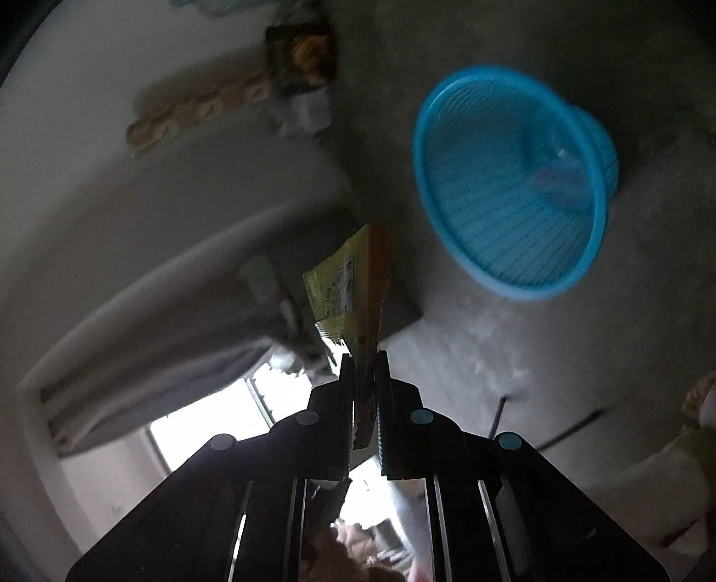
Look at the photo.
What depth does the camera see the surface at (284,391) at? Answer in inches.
92.6 inches.
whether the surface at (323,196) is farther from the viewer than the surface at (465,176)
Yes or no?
Yes.
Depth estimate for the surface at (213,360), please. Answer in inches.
44.1 inches.
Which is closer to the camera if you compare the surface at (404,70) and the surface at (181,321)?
The surface at (404,70).
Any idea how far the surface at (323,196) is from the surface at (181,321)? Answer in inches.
37.0 inches.
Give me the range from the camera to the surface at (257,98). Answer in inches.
38.1 inches.
